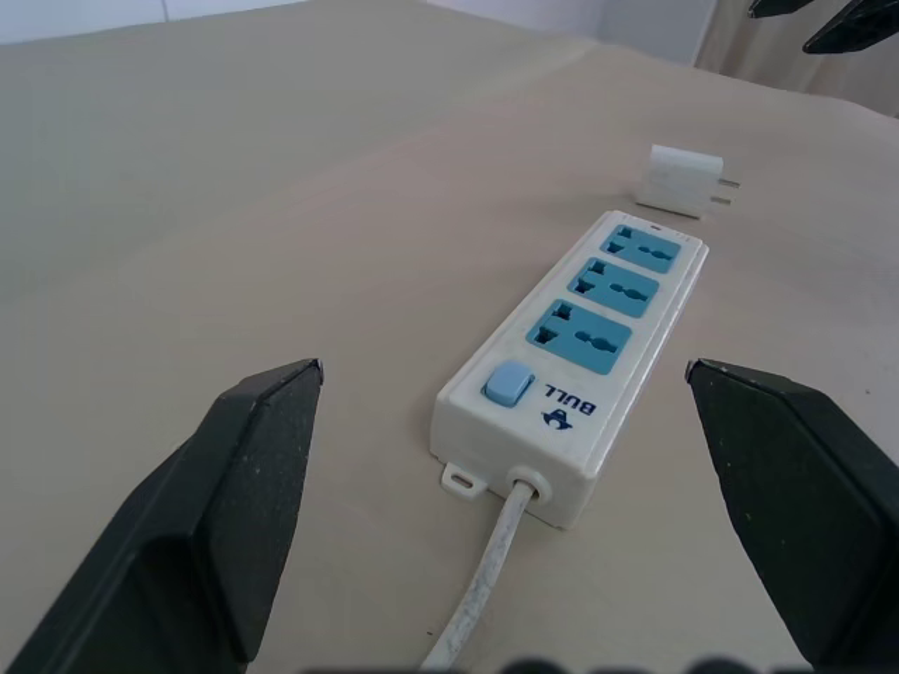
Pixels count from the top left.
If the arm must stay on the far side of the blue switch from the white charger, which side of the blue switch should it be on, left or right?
left
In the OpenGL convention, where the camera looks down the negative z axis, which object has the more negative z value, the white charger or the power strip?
the white charger
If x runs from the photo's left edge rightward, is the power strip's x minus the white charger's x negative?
yes
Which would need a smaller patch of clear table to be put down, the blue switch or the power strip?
the blue switch
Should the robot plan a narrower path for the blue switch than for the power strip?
yes
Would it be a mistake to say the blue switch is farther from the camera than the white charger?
yes
